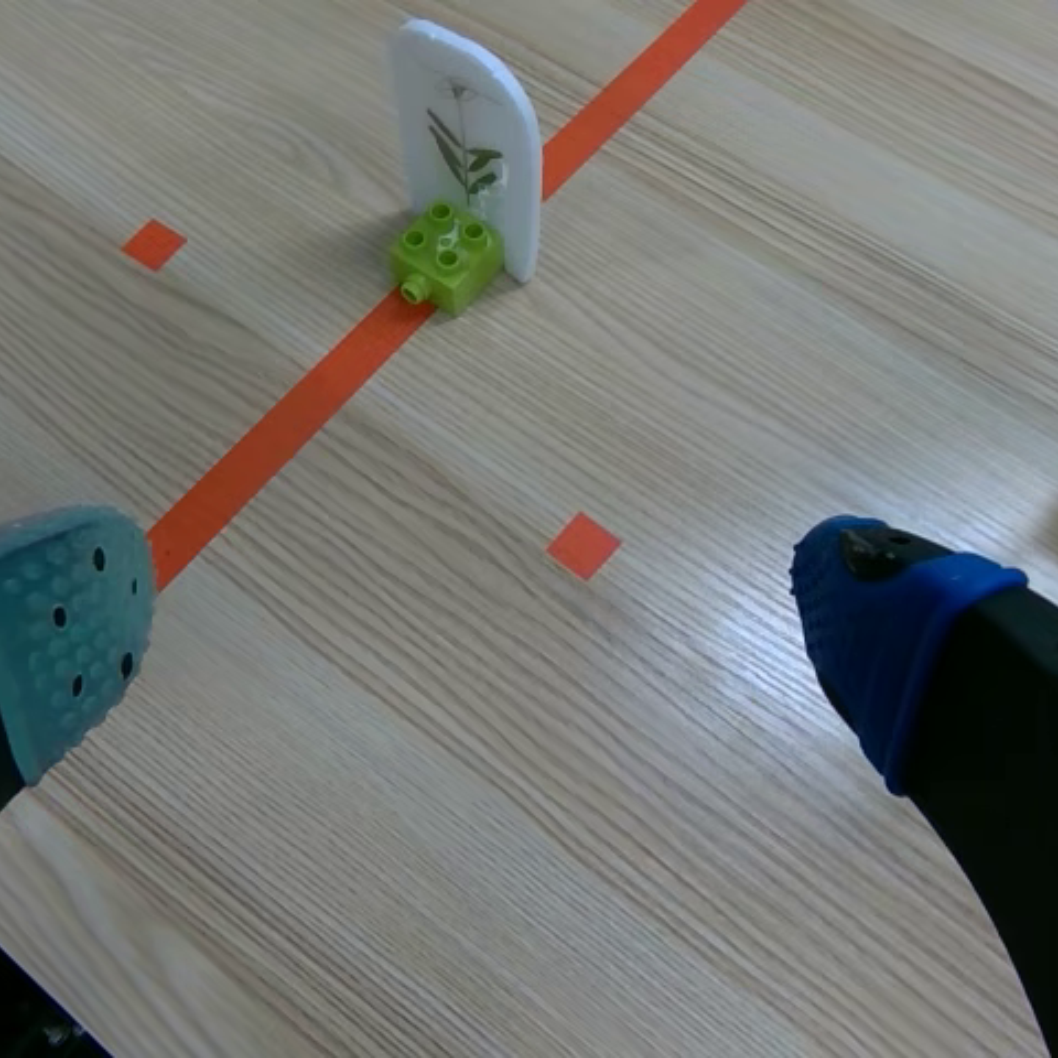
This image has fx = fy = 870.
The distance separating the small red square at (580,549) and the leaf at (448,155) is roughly 0.154 meters.
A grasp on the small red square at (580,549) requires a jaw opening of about 0.020 meters.
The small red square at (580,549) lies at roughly 0.320 meters from the camera.
